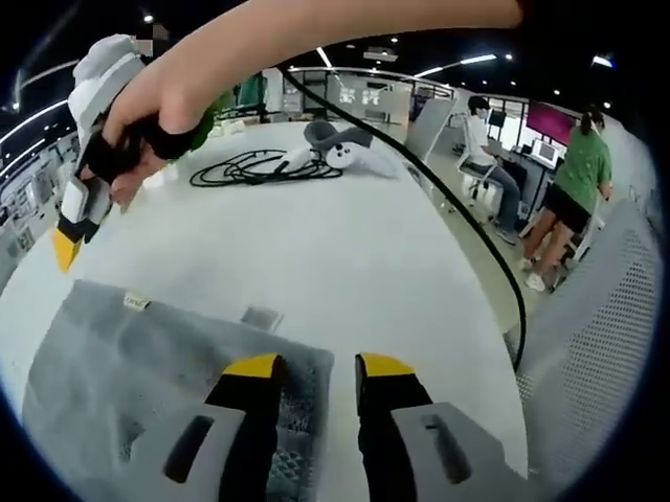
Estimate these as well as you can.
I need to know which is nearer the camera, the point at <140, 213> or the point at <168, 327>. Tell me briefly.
The point at <168, 327> is the nearer one.
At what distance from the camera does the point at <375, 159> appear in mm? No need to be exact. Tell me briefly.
Estimated at 387 mm.
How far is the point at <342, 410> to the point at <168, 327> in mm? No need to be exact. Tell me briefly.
Best guess: 139 mm.
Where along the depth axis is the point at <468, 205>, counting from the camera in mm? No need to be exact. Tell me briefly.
The camera is 2257 mm from the point at <468, 205>.
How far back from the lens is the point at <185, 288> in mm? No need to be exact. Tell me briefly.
Around 167 mm.
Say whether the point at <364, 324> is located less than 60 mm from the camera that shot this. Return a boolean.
false
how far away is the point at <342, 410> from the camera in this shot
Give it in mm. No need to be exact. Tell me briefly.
The depth is 102 mm.
